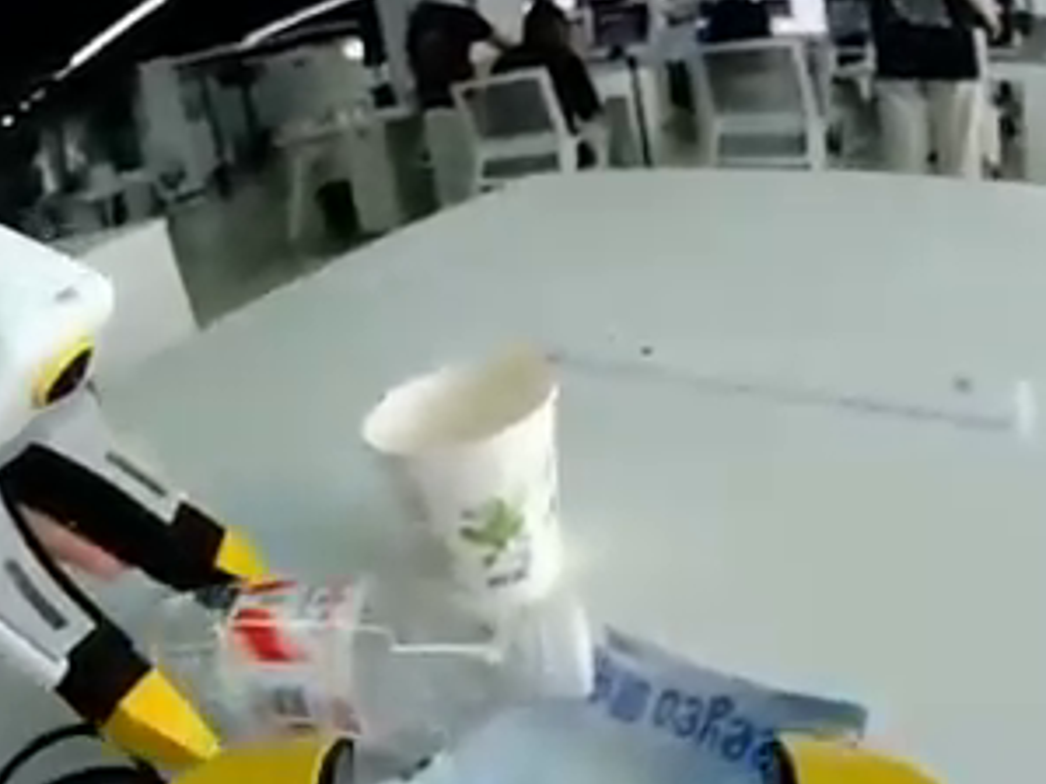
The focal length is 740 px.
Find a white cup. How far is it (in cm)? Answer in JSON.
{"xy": [442, 425], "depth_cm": 29.2}
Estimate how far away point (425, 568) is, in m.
0.314
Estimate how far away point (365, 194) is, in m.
4.315
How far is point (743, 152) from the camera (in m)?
2.530
